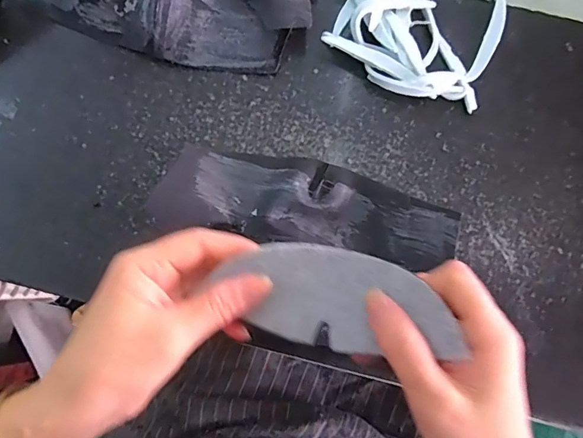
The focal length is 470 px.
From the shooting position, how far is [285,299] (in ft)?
0.839

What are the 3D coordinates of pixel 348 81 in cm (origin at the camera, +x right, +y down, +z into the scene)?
(4.3, -10.4, 35.3)

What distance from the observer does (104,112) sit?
1.131ft

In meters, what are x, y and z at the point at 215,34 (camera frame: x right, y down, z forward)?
(-0.058, -0.139, 0.353)

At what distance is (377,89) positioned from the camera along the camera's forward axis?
13.87 inches

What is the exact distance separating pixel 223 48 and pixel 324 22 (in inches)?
3.20

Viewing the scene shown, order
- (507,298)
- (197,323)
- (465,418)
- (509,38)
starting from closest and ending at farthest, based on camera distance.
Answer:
(465,418), (197,323), (507,298), (509,38)

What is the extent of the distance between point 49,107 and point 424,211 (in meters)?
0.282

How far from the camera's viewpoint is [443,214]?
0.315 m

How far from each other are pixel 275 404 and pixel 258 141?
22.4 cm

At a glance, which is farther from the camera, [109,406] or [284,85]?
[284,85]

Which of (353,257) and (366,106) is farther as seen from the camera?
(366,106)

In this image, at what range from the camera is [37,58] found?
0.353 meters

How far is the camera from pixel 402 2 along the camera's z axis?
1.153 feet

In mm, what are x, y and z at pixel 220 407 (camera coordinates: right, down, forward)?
(-61, 161, 398)

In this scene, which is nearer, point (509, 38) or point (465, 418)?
point (465, 418)

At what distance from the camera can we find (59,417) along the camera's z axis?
0.220 m

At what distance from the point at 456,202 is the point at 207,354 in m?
0.252

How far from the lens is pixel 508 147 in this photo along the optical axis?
0.345m

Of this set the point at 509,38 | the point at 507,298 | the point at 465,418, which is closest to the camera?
the point at 465,418

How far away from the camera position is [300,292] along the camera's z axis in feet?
0.837

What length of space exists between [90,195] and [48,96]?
84 millimetres

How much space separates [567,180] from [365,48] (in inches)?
6.98
